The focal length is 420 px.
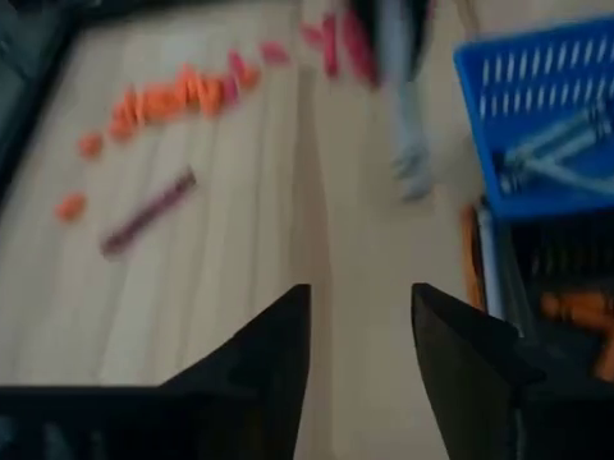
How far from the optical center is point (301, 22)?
0.37m

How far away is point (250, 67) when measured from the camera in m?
0.36

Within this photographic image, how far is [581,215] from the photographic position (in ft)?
0.56

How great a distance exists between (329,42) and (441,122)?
0.12 m

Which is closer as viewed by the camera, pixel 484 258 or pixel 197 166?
pixel 484 258

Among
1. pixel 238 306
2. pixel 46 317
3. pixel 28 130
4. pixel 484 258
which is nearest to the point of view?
pixel 484 258

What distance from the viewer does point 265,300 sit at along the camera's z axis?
0.25 m

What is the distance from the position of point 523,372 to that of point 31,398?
6.1 cm

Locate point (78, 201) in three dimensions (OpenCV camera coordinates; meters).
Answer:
(-0.175, -0.022, 0.328)

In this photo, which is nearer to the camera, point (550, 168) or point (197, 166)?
point (550, 168)

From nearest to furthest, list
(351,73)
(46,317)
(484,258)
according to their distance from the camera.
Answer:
(484,258) → (46,317) → (351,73)

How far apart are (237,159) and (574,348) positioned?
0.798 feet

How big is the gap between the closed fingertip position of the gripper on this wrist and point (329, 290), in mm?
134

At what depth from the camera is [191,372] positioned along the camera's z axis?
0.205 ft

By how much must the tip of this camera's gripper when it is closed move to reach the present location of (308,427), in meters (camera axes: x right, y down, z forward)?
(-0.016, 0.080, 0.101)

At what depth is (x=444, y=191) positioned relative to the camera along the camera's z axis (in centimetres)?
25.2

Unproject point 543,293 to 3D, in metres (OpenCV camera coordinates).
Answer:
(0.121, 0.032, 0.204)

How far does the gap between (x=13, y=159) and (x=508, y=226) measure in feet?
1.29

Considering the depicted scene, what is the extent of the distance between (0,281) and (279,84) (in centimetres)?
25.6

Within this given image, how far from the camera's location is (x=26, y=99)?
1.284ft

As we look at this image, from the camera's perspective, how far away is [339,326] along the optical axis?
0.23m

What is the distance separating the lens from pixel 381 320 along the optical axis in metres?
0.23

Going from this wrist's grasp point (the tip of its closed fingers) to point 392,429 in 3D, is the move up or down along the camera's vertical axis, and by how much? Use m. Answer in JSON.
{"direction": "down", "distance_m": 0.078}

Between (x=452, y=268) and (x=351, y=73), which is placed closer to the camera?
(x=452, y=268)

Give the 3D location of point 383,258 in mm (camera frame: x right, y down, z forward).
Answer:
(45, 17, 242)

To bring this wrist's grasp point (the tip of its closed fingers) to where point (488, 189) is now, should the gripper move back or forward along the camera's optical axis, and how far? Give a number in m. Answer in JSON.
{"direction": "forward", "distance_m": 0.075}

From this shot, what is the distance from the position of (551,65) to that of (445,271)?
13.4 centimetres
